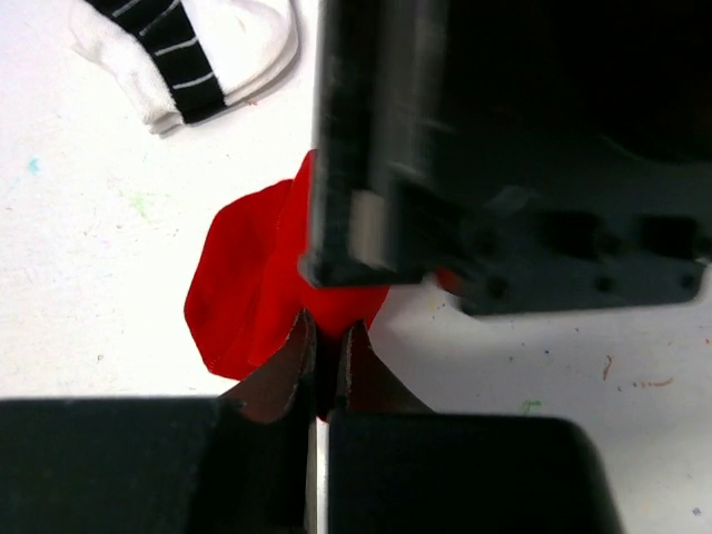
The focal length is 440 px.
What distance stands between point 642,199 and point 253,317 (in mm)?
132

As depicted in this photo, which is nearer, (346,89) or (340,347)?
(346,89)

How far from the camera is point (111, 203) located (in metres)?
0.188

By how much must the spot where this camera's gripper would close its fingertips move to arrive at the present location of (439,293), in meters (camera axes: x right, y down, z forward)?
(0.038, -0.009, 0.016)

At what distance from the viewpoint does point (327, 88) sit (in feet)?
0.206

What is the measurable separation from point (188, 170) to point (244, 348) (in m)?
0.080

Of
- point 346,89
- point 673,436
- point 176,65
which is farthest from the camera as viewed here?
point 176,65

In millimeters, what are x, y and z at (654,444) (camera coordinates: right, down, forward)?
(106, 62, 152)

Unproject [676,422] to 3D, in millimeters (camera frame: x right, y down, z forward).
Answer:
(114, 54, 152)

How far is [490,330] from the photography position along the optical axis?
0.163 meters

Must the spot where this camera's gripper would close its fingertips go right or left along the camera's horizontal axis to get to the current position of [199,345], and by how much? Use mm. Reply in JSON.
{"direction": "left", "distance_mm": 53}

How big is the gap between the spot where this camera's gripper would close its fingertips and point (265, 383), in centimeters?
6.5

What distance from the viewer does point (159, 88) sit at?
0.573 ft

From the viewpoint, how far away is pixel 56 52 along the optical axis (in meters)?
0.199

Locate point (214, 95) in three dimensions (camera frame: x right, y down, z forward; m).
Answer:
(-0.057, -0.071, 0.177)

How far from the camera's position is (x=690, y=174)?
0.066 m

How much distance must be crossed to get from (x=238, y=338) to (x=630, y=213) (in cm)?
13.6

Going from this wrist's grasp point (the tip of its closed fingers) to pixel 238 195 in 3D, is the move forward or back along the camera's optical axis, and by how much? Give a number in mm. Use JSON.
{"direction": "forward", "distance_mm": 31}

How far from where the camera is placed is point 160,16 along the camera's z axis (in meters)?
0.182

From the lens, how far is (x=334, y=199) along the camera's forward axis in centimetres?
6.6

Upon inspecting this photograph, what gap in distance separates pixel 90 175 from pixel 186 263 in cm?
6.2

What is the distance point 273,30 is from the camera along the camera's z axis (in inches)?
6.77

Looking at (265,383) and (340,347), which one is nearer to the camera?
(265,383)

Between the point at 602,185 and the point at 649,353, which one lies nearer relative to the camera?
the point at 602,185

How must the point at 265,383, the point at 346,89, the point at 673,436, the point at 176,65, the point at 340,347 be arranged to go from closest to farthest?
the point at 346,89 < the point at 265,383 < the point at 340,347 < the point at 673,436 < the point at 176,65

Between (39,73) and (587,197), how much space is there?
0.239 meters

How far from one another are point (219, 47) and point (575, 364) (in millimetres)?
186
